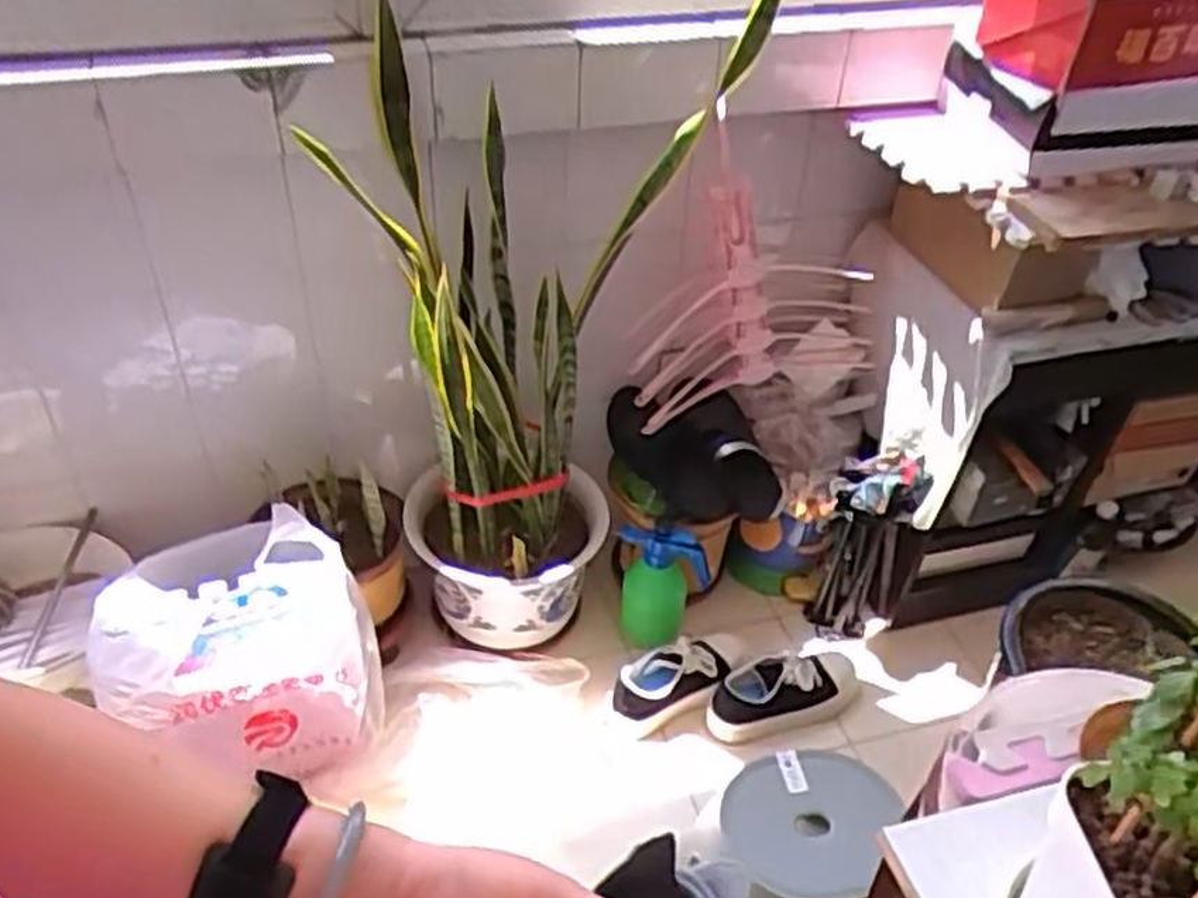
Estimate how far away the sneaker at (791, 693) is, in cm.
162.6
